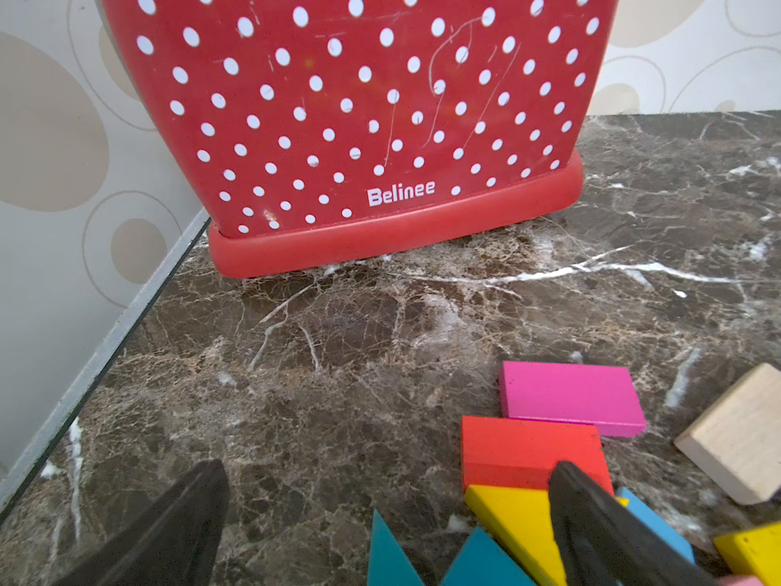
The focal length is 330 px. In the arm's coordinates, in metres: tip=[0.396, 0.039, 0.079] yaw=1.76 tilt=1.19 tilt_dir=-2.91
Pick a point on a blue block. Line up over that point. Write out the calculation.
Blue block: pixel (484, 566)
Going straight down, the gripper lands at: (401, 520)
Gap right in the image ≈ 0.032 m
Gap up in the image ≈ -0.016 m
Image right, in the arm's axes = (cos(yaw), sin(yaw)) = (cos(1.76), sin(1.76)) = (-0.188, 0.982)
Image up, in the arm's axes = (-sin(yaw), cos(yaw)) = (-0.982, -0.188)
Move = gap right * image right + gap up * image up = 0.032 * (-0.188, 0.982) + (-0.016) * (-0.982, -0.188) = (0.010, 0.034) m
Target = tip + move = (0.396, 0.039) + (0.010, 0.034) = (0.406, 0.073) m
Length of the move = sqrt(0.010^2 + 0.034^2) = 0.035 m
Already lined up (within 0.02 m)? 0.035 >= 0.02, so no
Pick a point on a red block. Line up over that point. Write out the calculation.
Red block: pixel (513, 450)
Going straight down, the gripper lands at: (401, 520)
Gap right in the image ≈ 0.052 m
Gap up in the image ≈ 0.022 m
Image right, in the arm's axes = (cos(yaw), sin(yaw)) = (cos(1.76), sin(1.76)) = (-0.188, 0.982)
Image up, in the arm's axes = (-sin(yaw), cos(yaw)) = (-0.982, -0.188)
Move = gap right * image right + gap up * image up = 0.052 * (-0.188, 0.982) + 0.022 * (-0.982, -0.188) = (-0.031, 0.047) m
Target = tip + move = (0.396, 0.039) + (-0.031, 0.047) = (0.365, 0.086) m
Length of the move = sqrt((-0.031)^2 + 0.047^2) = 0.056 m
Already lined up (within 0.02 m)? 0.056 >= 0.02, so no
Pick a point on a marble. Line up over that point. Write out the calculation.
Marble: pixel (315, 377)
Going straight down, the gripper lands at: (401, 520)
Gap right in the image ≈ -0.049 m
Gap up in the image ≈ 0.069 m
Image right, in the arm's axes = (cos(yaw), sin(yaw)) = (cos(1.76), sin(1.76)) = (-0.188, 0.982)
Image up, in the arm's axes = (-sin(yaw), cos(yaw)) = (-0.982, -0.188)
Move = gap right * image right + gap up * image up = -0.049 * (-0.188, 0.982) + 0.069 * (-0.982, -0.188) = (-0.059, -0.061) m
Target = tip + move = (0.396, 0.039) + (-0.059, -0.061) = (0.337, -0.022) m
Length of the move = sqrt((-0.059)^2 + (-0.061)^2) = 0.085 m
Already lined up (within 0.02 m)? 0.085 >= 0.02, so no
